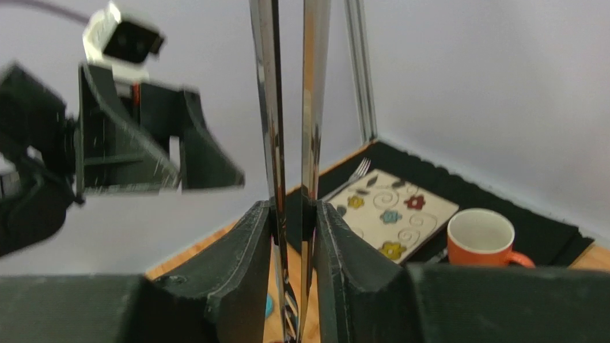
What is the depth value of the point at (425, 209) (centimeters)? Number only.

69.6

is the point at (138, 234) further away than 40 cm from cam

Yes.

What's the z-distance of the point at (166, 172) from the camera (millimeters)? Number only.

250

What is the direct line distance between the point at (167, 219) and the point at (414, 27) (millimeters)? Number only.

642

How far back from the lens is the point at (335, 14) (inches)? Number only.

32.3

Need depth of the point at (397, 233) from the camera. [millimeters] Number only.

663

